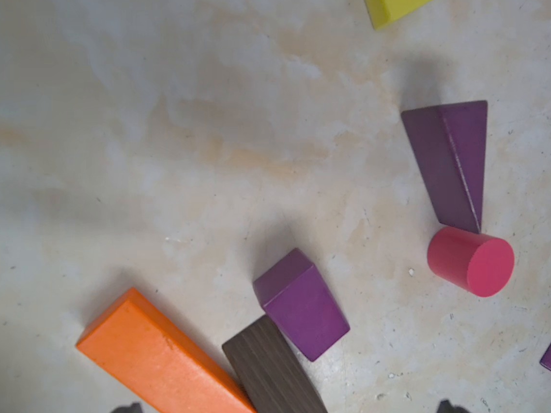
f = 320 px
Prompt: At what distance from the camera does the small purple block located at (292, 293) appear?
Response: 14.7 centimeters

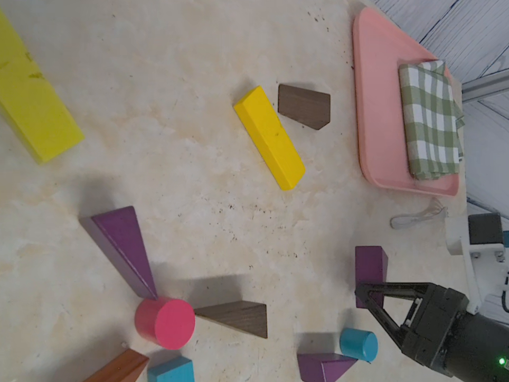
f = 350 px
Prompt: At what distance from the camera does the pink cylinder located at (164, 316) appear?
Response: 22.5 centimeters

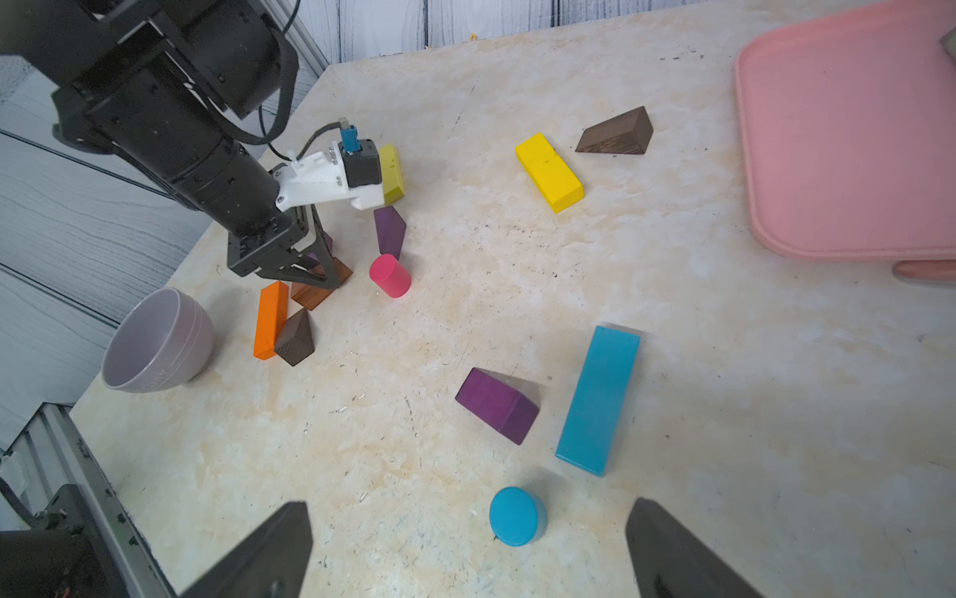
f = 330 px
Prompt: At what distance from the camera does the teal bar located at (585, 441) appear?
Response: 21.1 centimeters

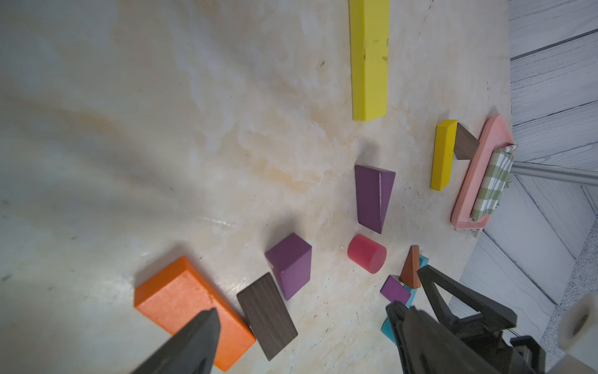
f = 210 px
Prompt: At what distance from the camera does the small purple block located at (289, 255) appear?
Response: 15.6 centimeters

